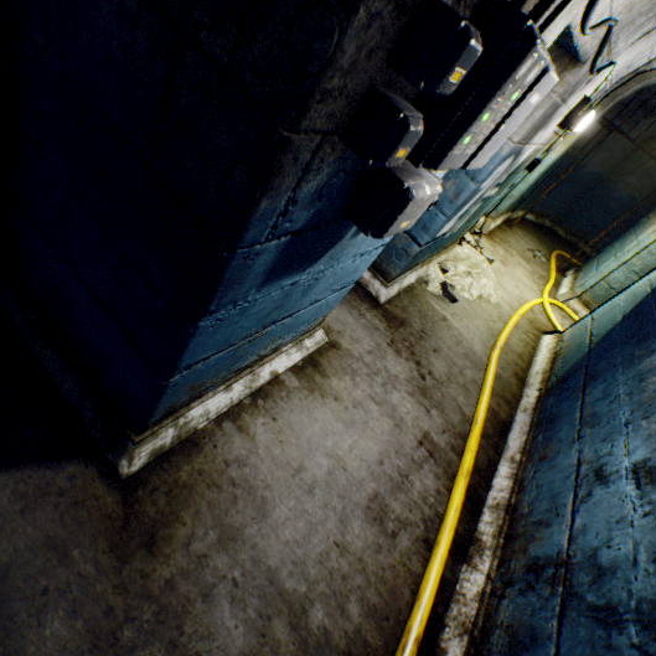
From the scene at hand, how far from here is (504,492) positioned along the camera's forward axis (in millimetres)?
2762

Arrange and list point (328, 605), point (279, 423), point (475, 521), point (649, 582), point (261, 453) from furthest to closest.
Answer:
1. point (475, 521)
2. point (279, 423)
3. point (261, 453)
4. point (328, 605)
5. point (649, 582)

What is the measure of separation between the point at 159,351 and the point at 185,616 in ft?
3.42

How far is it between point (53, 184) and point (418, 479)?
2.46 meters

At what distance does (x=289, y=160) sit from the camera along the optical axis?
2.88ft

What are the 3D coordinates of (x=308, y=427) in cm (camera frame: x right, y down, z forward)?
(-12, 59, 238)

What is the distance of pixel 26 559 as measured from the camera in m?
1.39

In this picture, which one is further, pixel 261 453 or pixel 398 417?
pixel 398 417

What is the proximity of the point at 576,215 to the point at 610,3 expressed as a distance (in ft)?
30.6

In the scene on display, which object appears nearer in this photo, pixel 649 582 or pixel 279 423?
pixel 649 582

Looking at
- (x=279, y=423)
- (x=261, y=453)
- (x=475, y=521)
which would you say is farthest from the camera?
(x=475, y=521)

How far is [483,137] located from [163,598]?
200cm

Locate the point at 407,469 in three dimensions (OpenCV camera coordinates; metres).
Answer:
(0.50, 0.90, 2.59)

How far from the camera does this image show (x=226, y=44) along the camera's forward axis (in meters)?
0.79

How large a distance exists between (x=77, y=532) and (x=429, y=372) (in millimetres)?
2639

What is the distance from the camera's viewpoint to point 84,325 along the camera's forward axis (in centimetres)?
158

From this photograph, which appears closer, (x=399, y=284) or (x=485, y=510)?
(x=485, y=510)

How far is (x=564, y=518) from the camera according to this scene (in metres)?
2.15

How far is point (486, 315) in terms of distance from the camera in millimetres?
4706

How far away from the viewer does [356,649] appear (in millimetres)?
1783

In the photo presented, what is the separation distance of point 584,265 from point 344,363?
656cm

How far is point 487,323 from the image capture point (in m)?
4.60

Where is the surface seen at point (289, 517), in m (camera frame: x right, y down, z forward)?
(-0.19, 0.94, 1.98)
